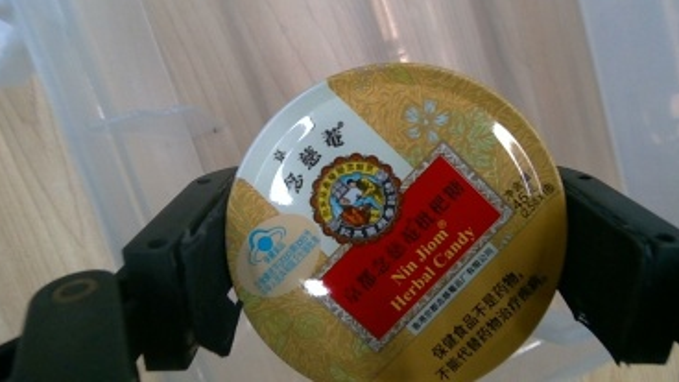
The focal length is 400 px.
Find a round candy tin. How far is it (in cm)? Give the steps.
Position in the image: (395, 229)
Edge pixels: (227, 221), (563, 221)
Size in the image = 563 - 227 = 336 px
Physical size ~ 6.6 cm
Distance from the camera = focal length * physical size / size in the image = 400 * 6.6 / 336 = 7.9 cm
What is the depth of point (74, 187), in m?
0.172
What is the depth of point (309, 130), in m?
0.077
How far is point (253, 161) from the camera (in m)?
0.077
